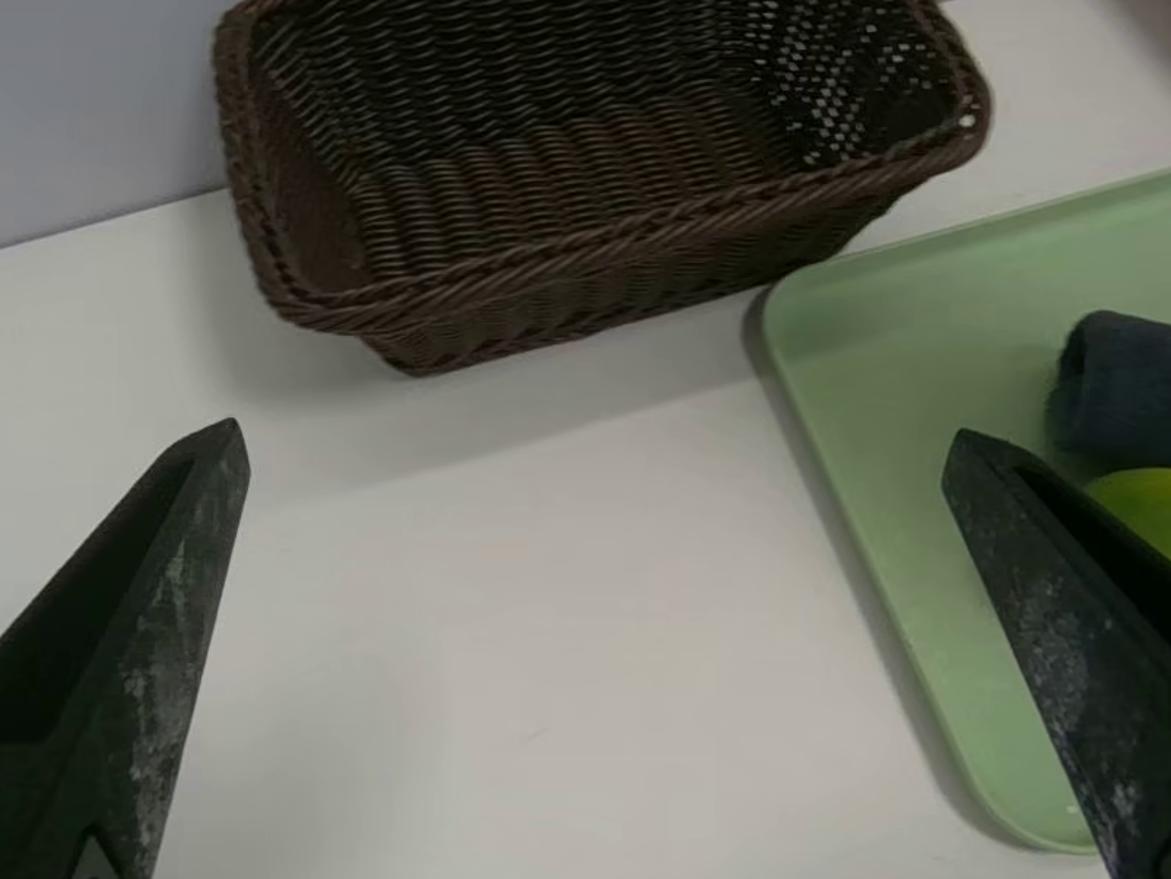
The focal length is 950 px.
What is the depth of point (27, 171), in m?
0.488
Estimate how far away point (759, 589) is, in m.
0.386
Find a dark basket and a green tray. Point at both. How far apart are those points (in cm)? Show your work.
Dark basket: pixel (558, 137), depth ≈ 50.1 cm
Green tray: pixel (914, 332), depth ≈ 43.3 cm
Difference across the image ≈ 19.8 cm
Depth difference = 50.1 − 43.3 = 6.8 cm
Total distance = √(difference across the image² + depth difference²) = √(19.8² + 6.8²) = 20.9 cm
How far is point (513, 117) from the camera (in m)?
0.500
